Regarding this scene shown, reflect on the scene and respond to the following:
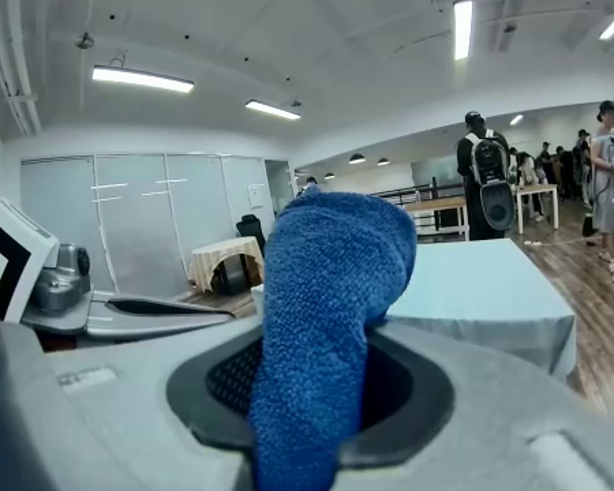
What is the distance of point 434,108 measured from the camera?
2953 mm

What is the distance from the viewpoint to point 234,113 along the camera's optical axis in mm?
3578

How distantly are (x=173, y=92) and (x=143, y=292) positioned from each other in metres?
3.165

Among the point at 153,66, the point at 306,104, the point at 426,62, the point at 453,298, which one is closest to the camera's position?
the point at 453,298

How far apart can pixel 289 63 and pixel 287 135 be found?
2.135 meters

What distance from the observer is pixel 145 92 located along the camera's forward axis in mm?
2156

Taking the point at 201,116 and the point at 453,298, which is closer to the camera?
the point at 453,298

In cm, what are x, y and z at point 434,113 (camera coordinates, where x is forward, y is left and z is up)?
(300.0, -245.5, 244.0)

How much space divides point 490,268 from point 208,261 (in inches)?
108.89

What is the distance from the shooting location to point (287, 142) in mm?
4826

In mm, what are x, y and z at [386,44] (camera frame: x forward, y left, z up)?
(2304, -1342, 3329)

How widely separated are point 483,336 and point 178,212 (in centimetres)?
362.6

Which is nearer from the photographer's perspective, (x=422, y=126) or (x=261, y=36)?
(x=261, y=36)

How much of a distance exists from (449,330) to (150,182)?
364.4 centimetres

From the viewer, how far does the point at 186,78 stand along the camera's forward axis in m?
2.338

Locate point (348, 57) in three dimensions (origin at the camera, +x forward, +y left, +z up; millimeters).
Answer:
(2681, -726, 3294)

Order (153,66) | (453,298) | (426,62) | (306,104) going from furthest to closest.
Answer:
1. (306,104)
2. (426,62)
3. (153,66)
4. (453,298)

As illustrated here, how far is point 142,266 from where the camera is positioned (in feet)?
8.407

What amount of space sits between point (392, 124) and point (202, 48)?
367.4 cm

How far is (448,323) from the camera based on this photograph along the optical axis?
19.85 inches

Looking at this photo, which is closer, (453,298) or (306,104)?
(453,298)

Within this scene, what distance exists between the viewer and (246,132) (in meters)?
3.888

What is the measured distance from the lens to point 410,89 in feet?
9.964
